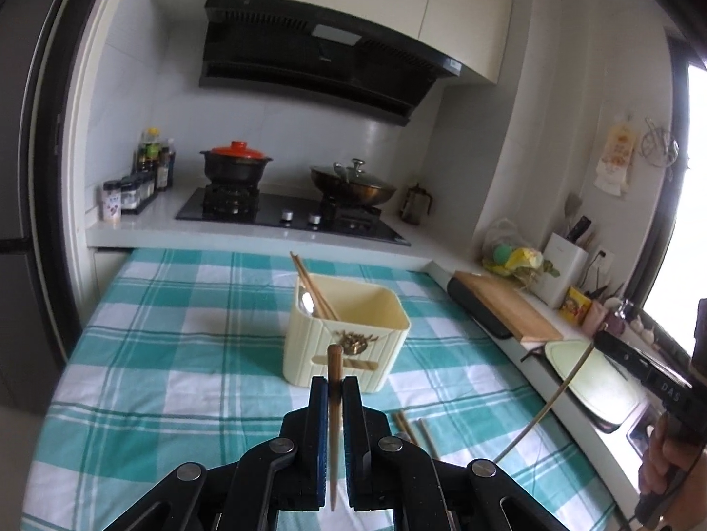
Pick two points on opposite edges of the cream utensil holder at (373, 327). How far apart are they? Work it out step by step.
Actual size ≈ 15.9 cm
Opposite edges: (287, 326), (402, 346)
Apparent size = √((402 - 287)² + (346 - 326)²) = 117 px
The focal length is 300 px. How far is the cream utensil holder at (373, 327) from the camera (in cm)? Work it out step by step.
Depth = focal length × actual size / apparent size = 300 × 15.9 / 117 = 40.8 cm
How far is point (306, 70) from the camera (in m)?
0.85
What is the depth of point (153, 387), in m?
0.35
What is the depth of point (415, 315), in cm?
70.1
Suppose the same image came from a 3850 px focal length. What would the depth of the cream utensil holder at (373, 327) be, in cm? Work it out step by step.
Depth = focal length × actual size / apparent size = 3850 × 15.9 / 117 = 523.2 cm
